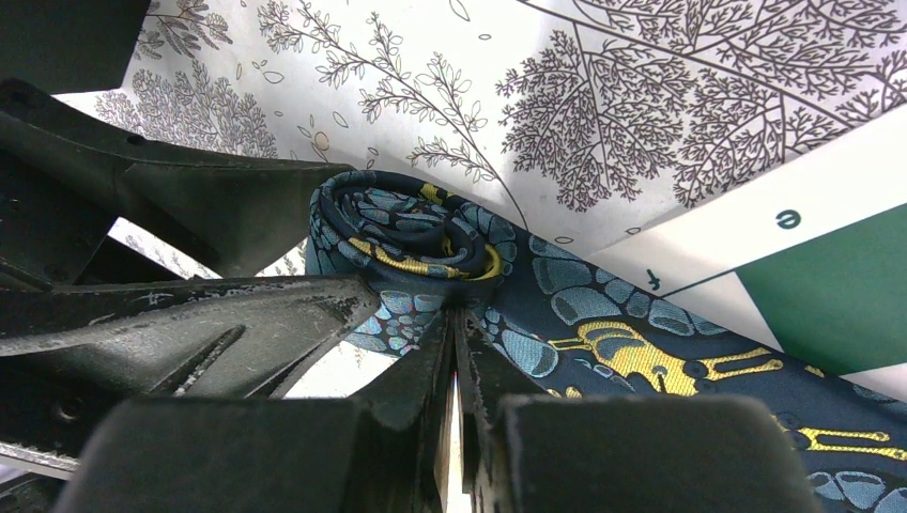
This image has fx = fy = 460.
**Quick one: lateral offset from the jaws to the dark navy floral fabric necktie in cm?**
right: 4.2

